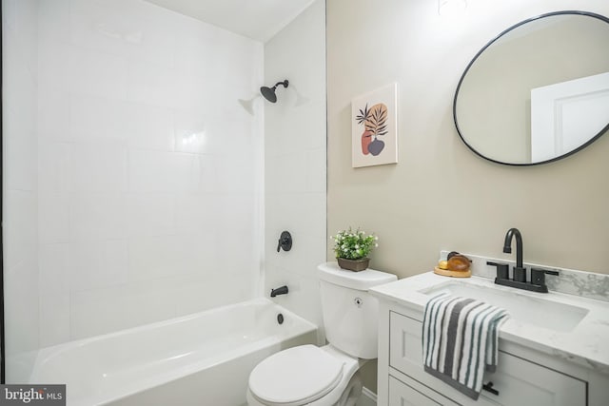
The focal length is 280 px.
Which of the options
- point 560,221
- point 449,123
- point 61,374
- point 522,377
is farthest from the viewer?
point 61,374

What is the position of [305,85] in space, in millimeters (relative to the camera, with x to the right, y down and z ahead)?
(10, -838, 2018)

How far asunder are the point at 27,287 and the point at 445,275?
197 centimetres

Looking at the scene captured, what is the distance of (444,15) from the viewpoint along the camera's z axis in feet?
4.14

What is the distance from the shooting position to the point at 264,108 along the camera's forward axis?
2443 millimetres

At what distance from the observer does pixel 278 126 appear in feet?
7.43

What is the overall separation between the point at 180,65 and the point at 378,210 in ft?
5.72

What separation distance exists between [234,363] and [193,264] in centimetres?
83

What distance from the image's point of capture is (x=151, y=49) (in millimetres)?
1952

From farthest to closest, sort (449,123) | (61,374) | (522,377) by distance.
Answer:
1. (61,374)
2. (449,123)
3. (522,377)

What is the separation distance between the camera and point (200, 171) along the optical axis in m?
2.14

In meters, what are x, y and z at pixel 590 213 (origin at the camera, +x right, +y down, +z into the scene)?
(0.91, 0.03, 0.91)

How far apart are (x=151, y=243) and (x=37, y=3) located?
1.51 meters

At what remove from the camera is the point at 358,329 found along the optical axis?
1358mm

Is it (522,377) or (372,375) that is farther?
(372,375)

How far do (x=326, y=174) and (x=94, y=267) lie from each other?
1.58 meters

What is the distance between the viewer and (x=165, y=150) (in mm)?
2002

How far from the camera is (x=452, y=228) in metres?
1.25

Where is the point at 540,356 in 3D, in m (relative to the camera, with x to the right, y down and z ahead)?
(0.55, 0.35, 0.66)

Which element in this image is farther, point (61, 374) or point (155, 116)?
point (155, 116)

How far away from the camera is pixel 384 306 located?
102cm

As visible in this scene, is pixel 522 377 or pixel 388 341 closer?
pixel 522 377

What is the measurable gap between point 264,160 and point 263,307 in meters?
1.23
